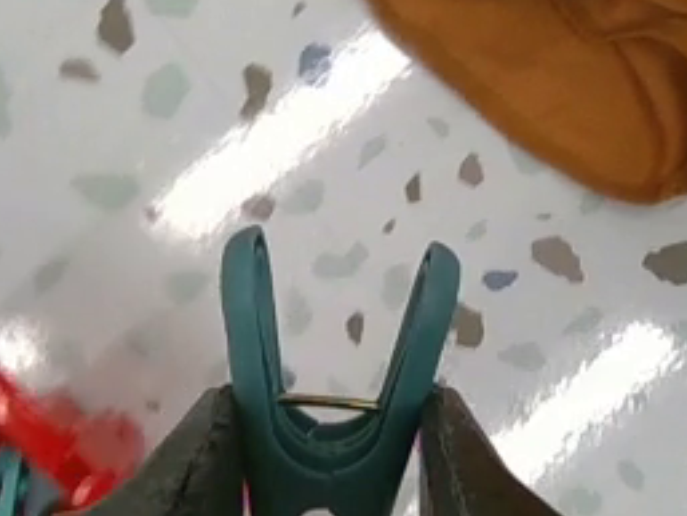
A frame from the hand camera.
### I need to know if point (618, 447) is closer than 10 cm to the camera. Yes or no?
No

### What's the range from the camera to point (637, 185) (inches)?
13.9 in

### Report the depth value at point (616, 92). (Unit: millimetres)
353 mm

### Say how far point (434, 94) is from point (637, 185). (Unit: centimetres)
7.6 cm

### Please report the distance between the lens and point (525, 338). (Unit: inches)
13.9 in

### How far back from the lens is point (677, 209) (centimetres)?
35.7 cm

